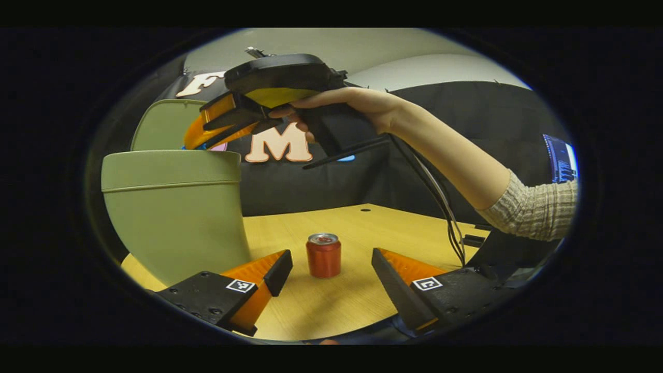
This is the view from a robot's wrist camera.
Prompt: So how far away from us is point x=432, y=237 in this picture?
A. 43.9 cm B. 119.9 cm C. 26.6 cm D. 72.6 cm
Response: A

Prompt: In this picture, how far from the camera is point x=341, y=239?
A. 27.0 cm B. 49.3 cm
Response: B

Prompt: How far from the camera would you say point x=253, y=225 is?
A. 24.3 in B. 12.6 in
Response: A

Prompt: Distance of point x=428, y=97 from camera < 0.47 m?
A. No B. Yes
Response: A

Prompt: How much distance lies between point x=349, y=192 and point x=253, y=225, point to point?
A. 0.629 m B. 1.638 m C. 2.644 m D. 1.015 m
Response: A

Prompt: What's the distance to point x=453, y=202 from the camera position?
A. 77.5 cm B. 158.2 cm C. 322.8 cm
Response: A

